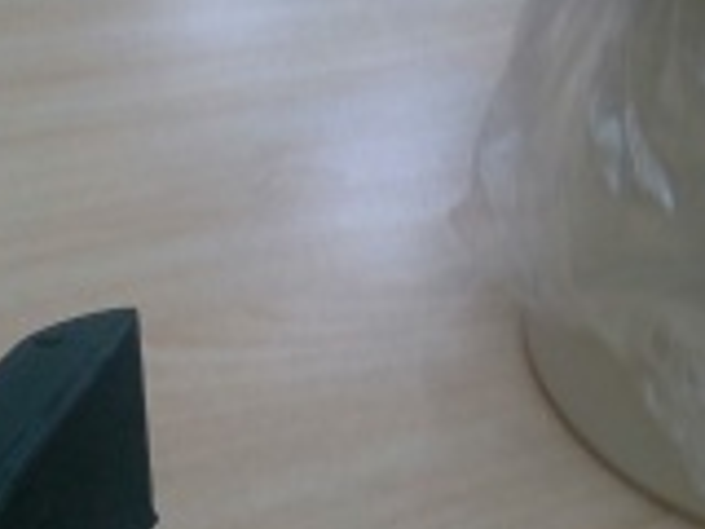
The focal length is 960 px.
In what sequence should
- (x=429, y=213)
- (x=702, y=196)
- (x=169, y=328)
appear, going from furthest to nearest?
1. (x=429, y=213)
2. (x=169, y=328)
3. (x=702, y=196)

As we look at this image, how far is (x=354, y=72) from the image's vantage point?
1.231 ft

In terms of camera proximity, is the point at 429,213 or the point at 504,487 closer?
the point at 504,487

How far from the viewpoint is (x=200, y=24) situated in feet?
1.280

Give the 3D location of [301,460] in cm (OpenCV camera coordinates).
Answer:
(-1.2, 4.7, 23.0)

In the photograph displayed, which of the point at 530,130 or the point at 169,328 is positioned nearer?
the point at 530,130

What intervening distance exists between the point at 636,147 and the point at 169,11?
0.256 m

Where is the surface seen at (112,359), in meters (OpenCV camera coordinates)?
(-0.022, 0.009, 0.089)

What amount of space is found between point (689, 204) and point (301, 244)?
0.443ft

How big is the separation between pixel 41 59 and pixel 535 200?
20.9cm

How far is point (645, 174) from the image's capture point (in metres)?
0.188

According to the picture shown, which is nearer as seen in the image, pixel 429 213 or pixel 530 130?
pixel 530 130

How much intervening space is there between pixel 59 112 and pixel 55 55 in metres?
0.039

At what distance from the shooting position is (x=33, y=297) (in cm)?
26.0

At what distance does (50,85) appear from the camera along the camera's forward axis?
0.342m

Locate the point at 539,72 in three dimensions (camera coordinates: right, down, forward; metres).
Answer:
(0.046, -0.047, 0.237)

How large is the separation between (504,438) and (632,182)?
0.081 metres

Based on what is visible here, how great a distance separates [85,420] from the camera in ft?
0.271

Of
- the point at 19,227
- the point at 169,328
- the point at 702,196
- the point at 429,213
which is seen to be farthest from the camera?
the point at 429,213

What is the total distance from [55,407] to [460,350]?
7.67 inches

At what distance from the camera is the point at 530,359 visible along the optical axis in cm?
26.5

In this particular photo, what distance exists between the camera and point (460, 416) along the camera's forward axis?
0.246m

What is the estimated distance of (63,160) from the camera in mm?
309
